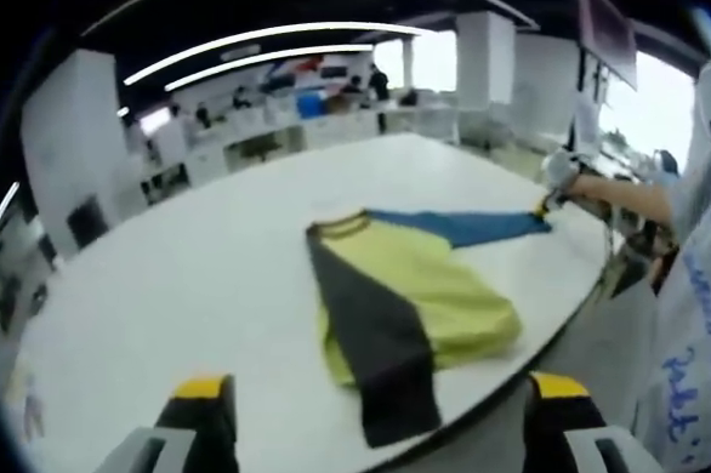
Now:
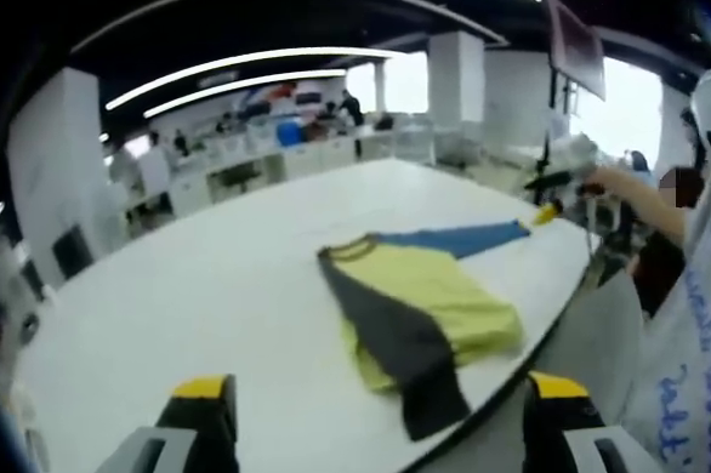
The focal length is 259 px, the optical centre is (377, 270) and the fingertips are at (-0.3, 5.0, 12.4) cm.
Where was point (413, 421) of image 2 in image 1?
[372, 426]
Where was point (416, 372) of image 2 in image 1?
[384, 373]
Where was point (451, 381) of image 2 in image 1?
[426, 386]
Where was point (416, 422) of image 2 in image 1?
[376, 428]
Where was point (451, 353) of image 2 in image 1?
[430, 353]
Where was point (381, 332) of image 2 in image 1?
[355, 322]
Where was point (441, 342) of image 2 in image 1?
[419, 339]
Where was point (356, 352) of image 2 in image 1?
[325, 341]
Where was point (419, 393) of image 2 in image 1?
[383, 398]
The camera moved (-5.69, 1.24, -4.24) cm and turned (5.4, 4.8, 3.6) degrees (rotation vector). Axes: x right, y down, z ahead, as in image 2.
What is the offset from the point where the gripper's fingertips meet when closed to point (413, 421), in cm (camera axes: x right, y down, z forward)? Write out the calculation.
Match in image 1: (372, 426)
Lens distortion: too large to triangulate
Depth ≈ 27.5 cm
Right of the camera ≈ 4.4 cm
Down from the camera ≈ 18.4 cm
Offset = (right, down, depth) − fingertips = (4.4, 18.4, 27.5) − (-0.3, 5.0, 12.4) = (4.7, 13.4, 15.1) cm
Between the fingers? no
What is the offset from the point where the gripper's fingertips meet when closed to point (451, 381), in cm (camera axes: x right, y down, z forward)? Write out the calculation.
Match in image 1: (426, 386)
Lens distortion: too large to triangulate
Depth ≈ 31.6 cm
Right of the camera ≈ 10.0 cm
Down from the camera ≈ 15.0 cm
Offset = (right, down, depth) − fingertips = (10.0, 15.0, 31.6) − (-0.3, 5.0, 12.4) = (10.3, 10.0, 19.2) cm
Between the fingers? no
